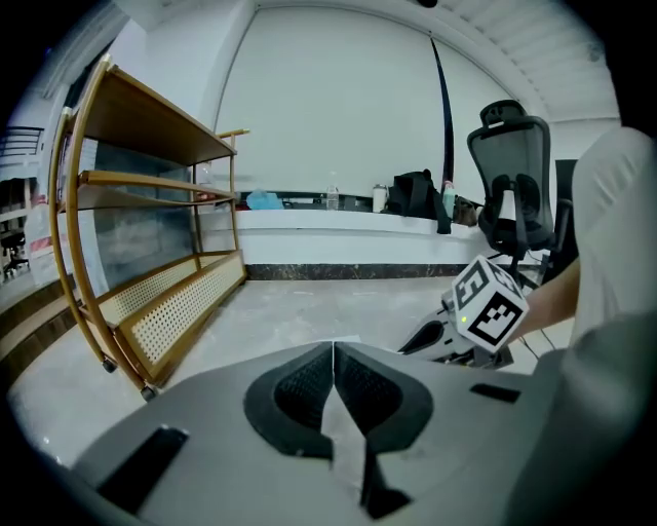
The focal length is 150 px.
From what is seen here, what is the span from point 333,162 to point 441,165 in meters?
0.91

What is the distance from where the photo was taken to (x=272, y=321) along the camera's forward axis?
52.6 cm

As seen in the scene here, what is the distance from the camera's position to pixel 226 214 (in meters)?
0.72

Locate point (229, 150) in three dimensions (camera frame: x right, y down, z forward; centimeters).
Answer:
(-46.7, -52.5, 54.7)

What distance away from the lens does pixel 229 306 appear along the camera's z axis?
0.58 m

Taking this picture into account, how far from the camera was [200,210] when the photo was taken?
0.70m

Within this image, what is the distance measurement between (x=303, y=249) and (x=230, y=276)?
0.40 m

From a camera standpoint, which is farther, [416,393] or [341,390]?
[341,390]

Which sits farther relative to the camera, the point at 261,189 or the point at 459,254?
the point at 459,254

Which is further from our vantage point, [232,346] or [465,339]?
[232,346]

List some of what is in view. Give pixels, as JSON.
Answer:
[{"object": "black office chair", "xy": [513, 174]}]

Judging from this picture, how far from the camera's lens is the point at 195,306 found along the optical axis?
1.257 ft

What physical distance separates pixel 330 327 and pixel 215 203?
0.93 meters

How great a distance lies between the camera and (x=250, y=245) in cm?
79.7

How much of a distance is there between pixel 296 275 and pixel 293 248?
0.16 metres

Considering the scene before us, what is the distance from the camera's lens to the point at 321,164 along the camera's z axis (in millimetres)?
878

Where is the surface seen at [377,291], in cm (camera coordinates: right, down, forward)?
(25.0, 14.8, 79.4)

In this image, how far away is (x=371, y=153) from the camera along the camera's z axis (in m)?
0.89
